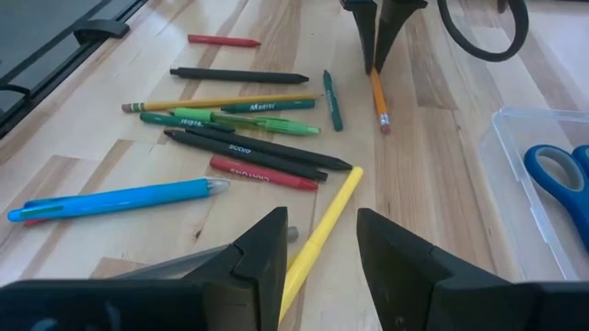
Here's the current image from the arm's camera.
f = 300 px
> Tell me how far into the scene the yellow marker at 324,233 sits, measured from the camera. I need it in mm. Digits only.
201
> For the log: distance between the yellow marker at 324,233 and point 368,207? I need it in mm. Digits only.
43
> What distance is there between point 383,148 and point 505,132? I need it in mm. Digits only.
115
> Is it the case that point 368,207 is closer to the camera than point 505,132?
Yes.
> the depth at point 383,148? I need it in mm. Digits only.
259
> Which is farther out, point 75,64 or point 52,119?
point 75,64
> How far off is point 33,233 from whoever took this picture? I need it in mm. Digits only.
203
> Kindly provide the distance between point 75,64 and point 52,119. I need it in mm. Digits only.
88
